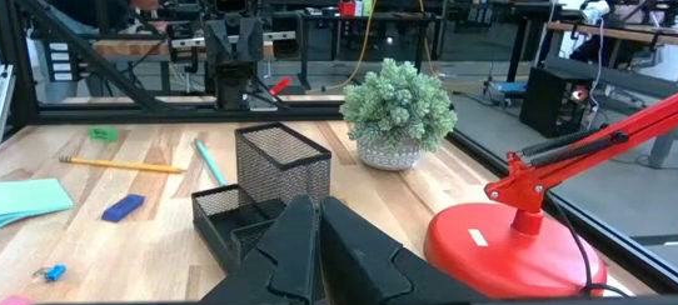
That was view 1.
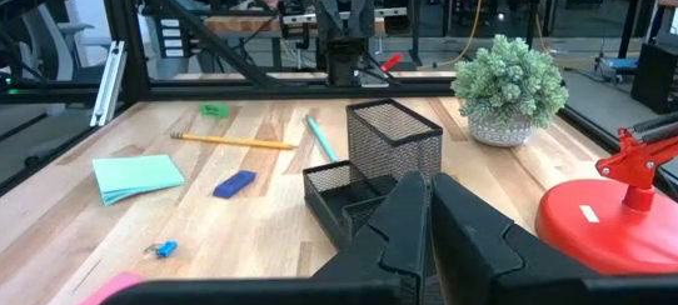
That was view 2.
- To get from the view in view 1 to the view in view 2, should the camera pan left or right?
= left
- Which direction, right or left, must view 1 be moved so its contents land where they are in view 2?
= right
